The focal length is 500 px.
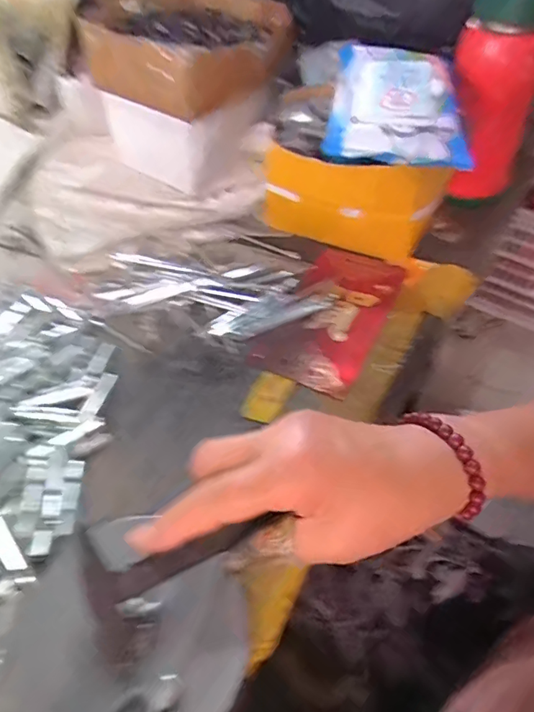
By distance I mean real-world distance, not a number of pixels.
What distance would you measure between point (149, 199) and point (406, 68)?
28.9 centimetres

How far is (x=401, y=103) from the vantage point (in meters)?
0.406

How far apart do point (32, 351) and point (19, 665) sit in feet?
0.715

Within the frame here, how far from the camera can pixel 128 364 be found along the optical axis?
404 mm

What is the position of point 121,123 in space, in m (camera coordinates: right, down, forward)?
(-0.162, -0.258, 0.550)

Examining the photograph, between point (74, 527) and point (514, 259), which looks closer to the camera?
point (74, 527)

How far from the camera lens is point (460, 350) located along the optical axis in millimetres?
1220

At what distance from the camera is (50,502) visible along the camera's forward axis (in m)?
0.315

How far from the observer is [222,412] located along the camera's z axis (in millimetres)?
374

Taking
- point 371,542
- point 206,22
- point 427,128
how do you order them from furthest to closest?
point 206,22
point 427,128
point 371,542

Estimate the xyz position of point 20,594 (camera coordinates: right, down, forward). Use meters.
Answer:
(-0.145, 0.140, 0.291)

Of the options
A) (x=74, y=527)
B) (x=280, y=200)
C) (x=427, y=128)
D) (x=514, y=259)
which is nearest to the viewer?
(x=74, y=527)

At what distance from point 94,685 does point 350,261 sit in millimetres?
382

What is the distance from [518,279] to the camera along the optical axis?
121.6 centimetres

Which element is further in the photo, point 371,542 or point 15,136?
point 15,136

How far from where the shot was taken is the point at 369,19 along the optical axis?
0.495 meters

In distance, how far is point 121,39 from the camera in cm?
44.7

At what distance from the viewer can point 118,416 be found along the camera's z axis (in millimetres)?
369

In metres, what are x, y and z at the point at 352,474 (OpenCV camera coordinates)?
(0.041, 0.057, 0.239)

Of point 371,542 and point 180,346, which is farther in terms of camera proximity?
point 180,346

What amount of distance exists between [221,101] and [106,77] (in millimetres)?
128

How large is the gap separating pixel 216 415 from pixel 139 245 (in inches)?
9.11

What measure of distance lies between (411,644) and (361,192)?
391 millimetres
